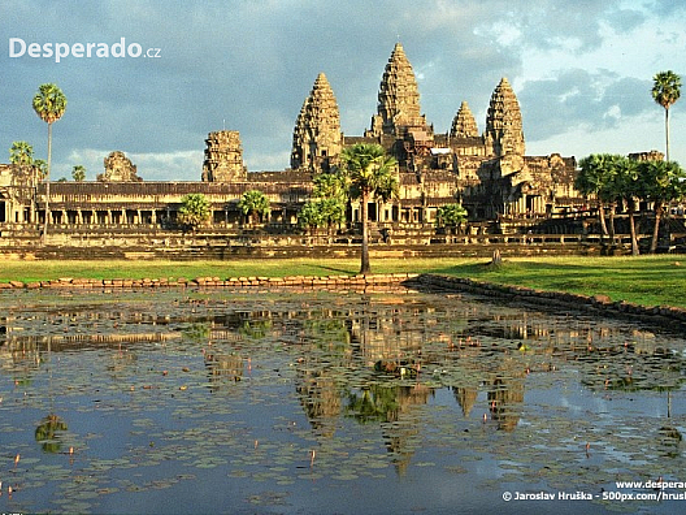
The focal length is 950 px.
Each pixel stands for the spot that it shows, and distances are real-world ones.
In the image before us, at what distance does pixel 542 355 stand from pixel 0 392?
10.3 meters

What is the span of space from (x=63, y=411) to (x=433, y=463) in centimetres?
564

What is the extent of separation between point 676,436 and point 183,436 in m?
6.11

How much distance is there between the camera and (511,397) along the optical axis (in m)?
14.5

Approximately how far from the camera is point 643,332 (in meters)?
22.9

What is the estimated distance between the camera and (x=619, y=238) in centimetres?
7907

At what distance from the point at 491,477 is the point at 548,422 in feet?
9.43

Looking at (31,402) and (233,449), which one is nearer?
(233,449)

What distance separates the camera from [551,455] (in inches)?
430

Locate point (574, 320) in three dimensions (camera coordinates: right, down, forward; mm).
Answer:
(6428, 1747, 26447)

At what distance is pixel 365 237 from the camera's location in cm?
5771

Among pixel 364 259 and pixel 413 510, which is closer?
pixel 413 510

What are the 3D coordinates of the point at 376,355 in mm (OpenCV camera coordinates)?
(671, 1988, 19290)

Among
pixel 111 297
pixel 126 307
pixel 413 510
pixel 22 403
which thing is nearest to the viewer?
pixel 413 510

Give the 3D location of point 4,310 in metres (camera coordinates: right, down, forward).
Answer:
(-11.01, 1.71, 30.83)

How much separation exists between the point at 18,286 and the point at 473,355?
30.3 meters

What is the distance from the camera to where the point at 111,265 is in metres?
60.7

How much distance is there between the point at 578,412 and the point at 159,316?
17496 millimetres

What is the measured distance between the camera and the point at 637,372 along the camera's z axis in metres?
16.7

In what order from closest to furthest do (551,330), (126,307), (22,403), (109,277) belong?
(22,403)
(551,330)
(126,307)
(109,277)

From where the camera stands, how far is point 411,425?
12.5 meters

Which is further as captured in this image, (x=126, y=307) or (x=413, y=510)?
(x=126, y=307)

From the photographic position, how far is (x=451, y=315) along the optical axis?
28897mm
